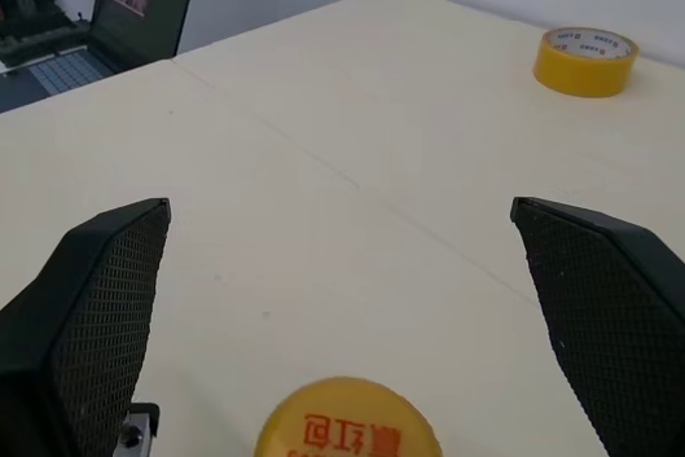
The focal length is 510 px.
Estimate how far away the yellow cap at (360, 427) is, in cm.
10.8
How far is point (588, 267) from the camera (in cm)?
7.9
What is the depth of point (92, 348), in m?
0.066
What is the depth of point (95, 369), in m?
0.067
